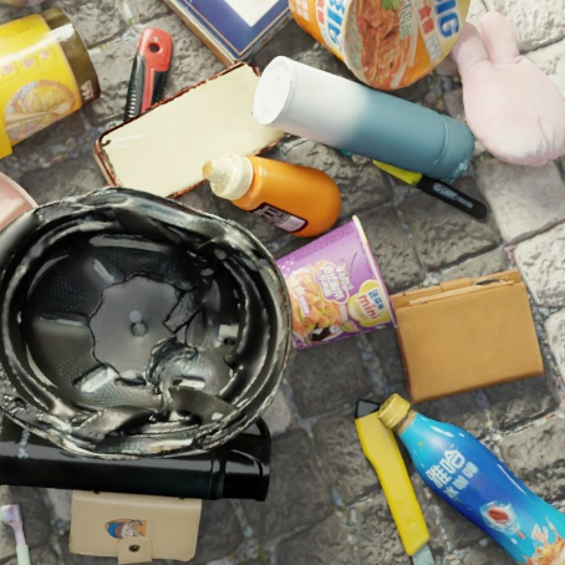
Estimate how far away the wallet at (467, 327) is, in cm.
109.3
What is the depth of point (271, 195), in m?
1.011
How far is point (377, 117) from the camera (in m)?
1.022
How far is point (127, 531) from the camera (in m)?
1.017
